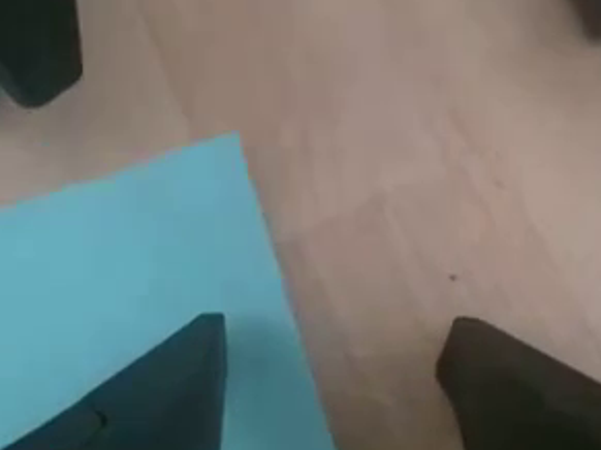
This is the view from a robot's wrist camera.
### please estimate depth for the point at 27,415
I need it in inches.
Relative to the camera, the point at 27,415 sits at a depth of 4.1 inches.

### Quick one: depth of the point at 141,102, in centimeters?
The range from the camera to the point at 141,102 is 11.3 centimeters.

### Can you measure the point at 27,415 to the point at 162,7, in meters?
Between the point at 27,415 and the point at 162,7, the distance is 0.071 meters.

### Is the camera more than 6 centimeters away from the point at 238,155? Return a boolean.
true

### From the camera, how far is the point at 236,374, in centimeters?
In this image, the depth of the point at 236,374 is roughly 10.5 centimeters.

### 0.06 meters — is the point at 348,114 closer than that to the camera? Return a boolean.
false

